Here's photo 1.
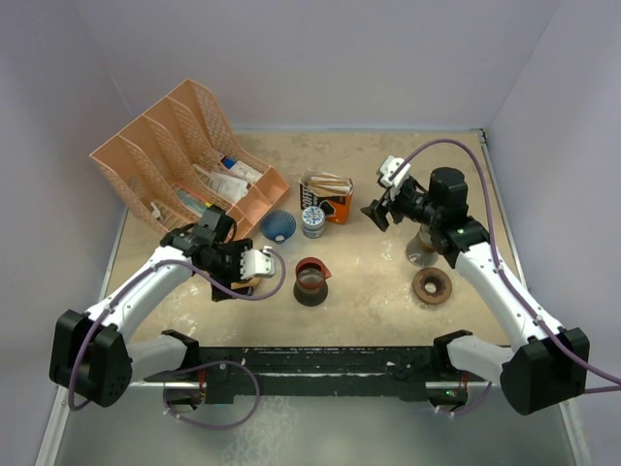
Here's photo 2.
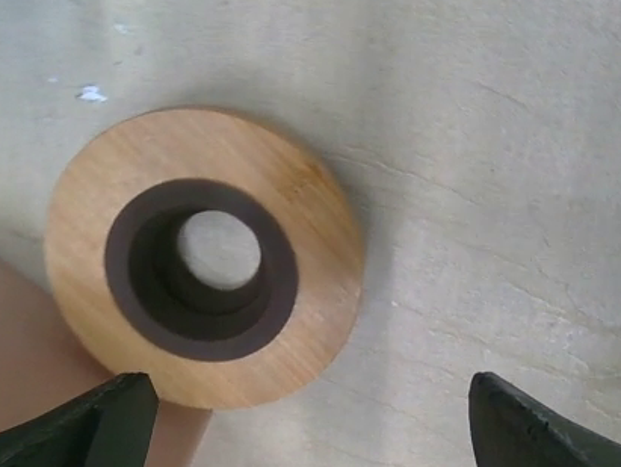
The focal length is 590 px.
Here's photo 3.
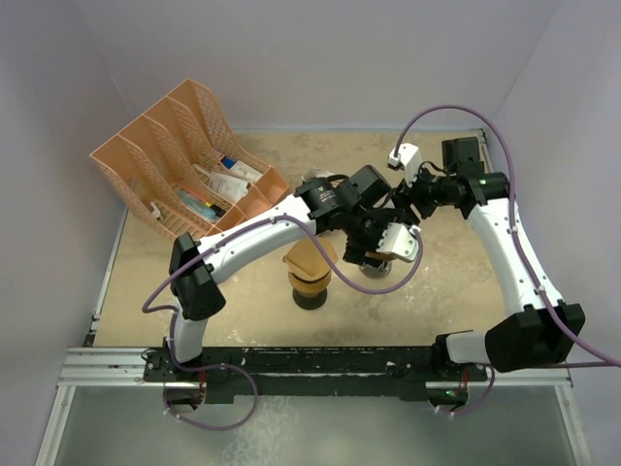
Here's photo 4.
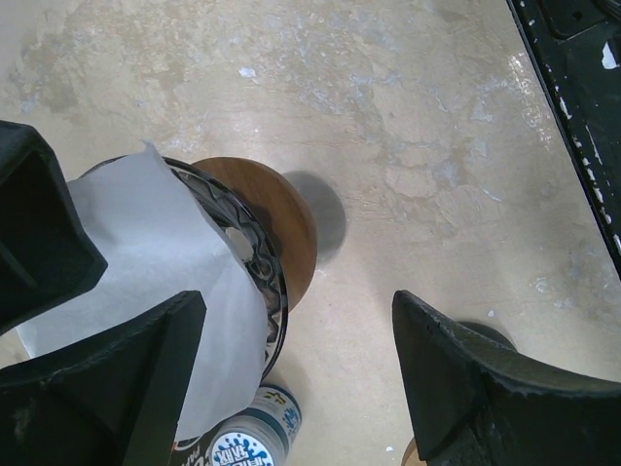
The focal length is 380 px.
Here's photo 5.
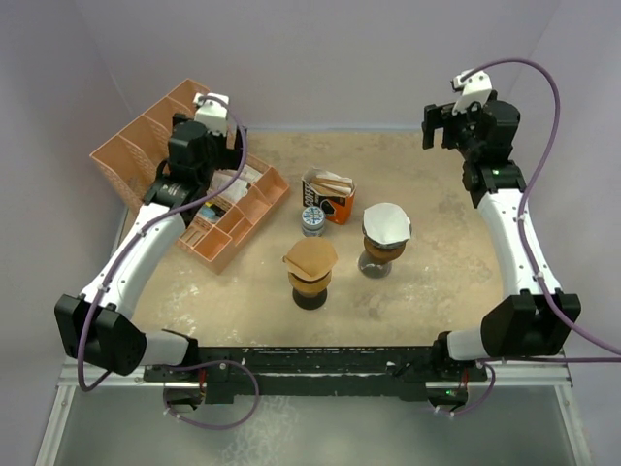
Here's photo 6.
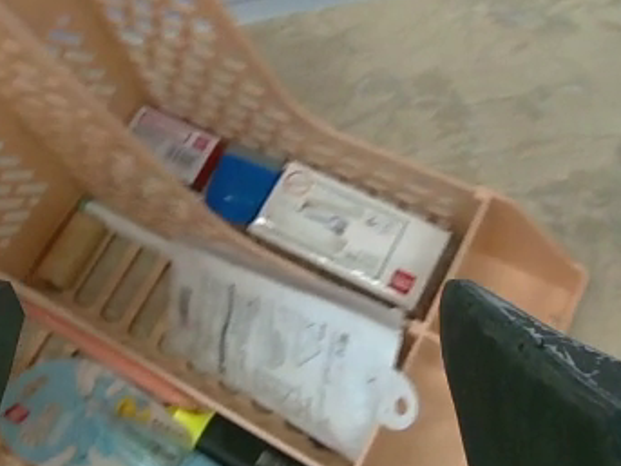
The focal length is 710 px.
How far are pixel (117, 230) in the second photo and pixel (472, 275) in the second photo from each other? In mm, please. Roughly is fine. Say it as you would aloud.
One hundred seventeen millimetres.
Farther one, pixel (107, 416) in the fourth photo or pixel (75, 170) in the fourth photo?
Pixel (75, 170) in the fourth photo.
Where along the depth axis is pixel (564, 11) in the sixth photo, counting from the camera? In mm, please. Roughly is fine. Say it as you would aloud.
Five hundred fourteen millimetres.
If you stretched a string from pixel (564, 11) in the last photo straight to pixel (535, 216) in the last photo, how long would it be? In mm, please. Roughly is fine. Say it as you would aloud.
One hundred sixty-four millimetres.
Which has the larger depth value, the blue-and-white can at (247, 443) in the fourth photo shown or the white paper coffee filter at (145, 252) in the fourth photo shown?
The blue-and-white can.
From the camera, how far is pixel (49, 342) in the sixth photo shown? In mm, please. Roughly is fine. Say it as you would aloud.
Four hundred sixty-six millimetres.
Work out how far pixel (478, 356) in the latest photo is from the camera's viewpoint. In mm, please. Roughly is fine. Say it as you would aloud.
One hundred twenty-seven millimetres.
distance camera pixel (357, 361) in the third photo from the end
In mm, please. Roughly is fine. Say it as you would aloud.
Three hundred fifty-four millimetres.
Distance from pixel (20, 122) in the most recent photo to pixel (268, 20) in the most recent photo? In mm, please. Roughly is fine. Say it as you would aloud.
Two hundred thirty millimetres.
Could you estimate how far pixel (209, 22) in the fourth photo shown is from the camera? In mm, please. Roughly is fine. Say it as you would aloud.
Three hundred forty-one millimetres.
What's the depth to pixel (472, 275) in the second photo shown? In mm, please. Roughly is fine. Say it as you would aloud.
Two hundred millimetres.
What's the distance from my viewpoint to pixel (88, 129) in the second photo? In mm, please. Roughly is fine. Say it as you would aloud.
Two hundred millimetres.
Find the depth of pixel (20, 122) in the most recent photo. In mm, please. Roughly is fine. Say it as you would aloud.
Three hundred eighty-nine millimetres.
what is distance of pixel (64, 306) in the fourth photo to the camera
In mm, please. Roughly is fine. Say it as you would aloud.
One hundred forty-seven millimetres.
